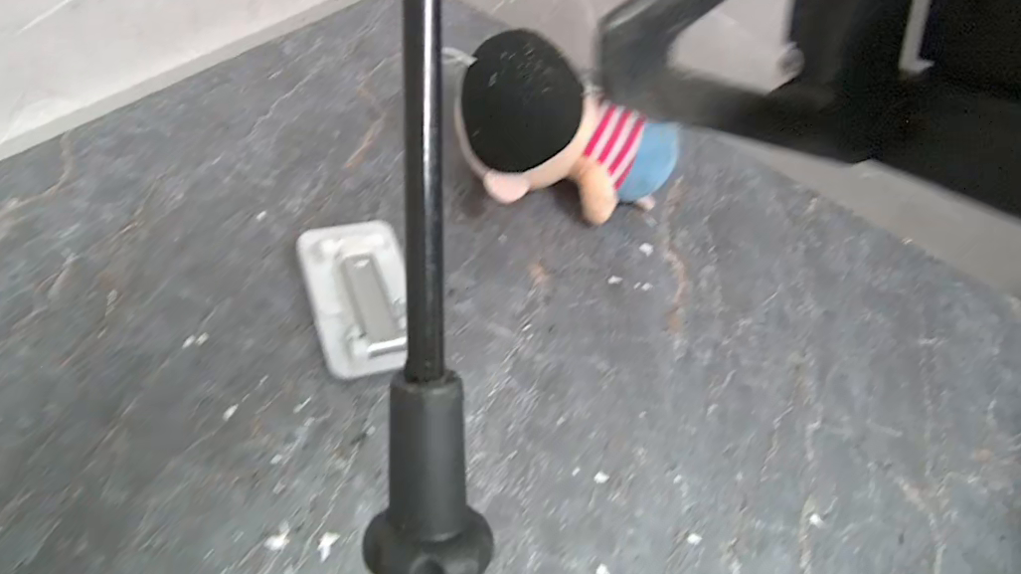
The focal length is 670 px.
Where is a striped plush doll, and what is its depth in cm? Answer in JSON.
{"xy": [540, 129], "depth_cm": 48.0}
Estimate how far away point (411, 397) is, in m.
0.073
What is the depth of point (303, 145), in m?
0.534
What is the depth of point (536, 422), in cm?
39.9
